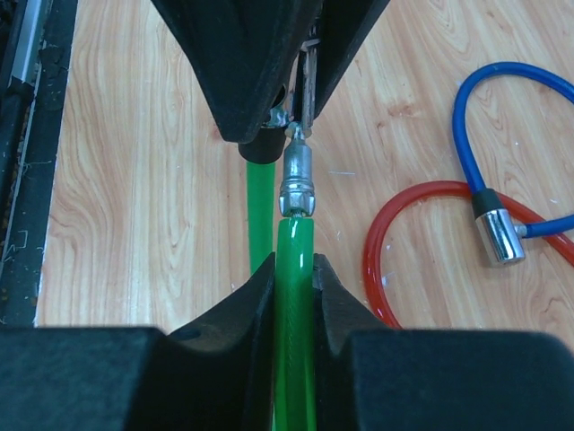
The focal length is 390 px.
From this vantage point, how far off is pixel (450,84)? 377 mm
Report the depth value at pixel (537,202). 331 mm
How far off is pixel (352,75) from pixel (267,66)? 288 mm
Which one is farther, camera-wise: pixel (41,215) or pixel (352,75)? pixel (352,75)
Which is more close to camera, pixel (40,316) or pixel (267,66)? pixel (267,66)
How far apart are pixel (41,215) and pixel (145,305) in real space, point to point? 99 mm
